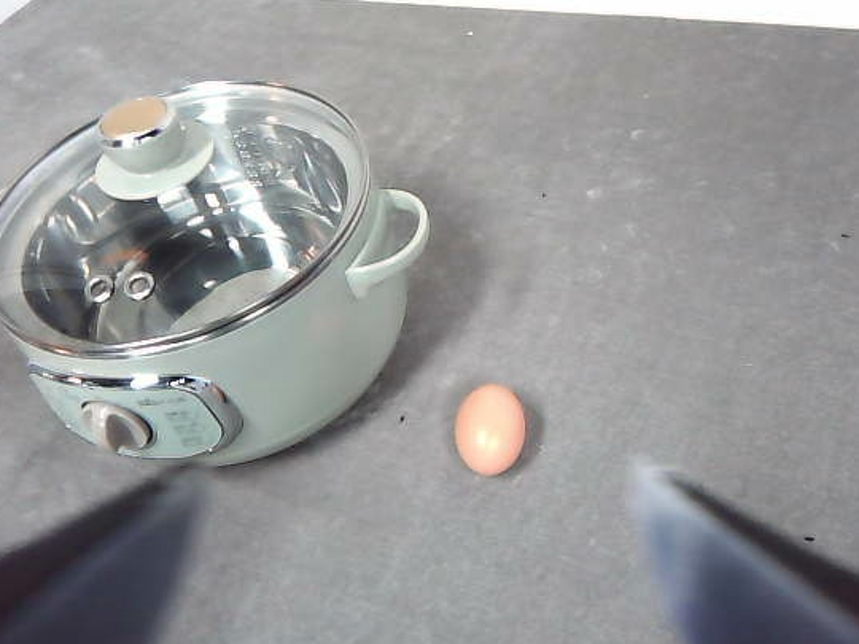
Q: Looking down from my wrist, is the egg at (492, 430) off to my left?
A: no
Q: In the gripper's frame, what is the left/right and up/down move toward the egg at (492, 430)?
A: right: 3 centimeters and down: 13 centimeters
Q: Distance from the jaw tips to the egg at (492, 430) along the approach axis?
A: 26 centimeters
